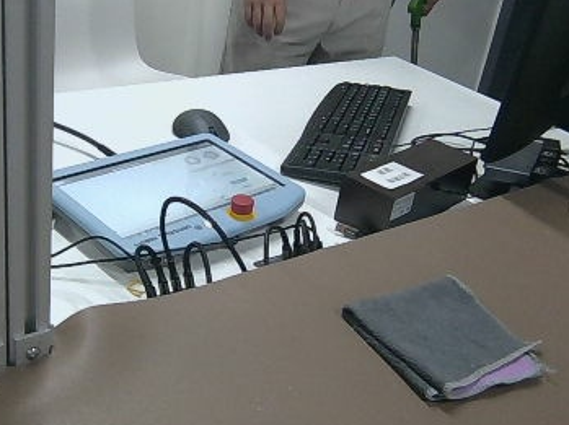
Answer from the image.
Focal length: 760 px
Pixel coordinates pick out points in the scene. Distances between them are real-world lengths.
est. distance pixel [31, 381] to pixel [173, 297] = 0.148 m.
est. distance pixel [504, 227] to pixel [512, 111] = 0.146 m.
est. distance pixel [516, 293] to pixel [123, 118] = 0.697 m.
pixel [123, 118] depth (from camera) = 1.189 m.
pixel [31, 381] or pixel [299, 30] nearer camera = Pixel [31, 381].
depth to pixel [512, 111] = 0.902 m.
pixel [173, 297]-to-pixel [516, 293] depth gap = 0.102 m.
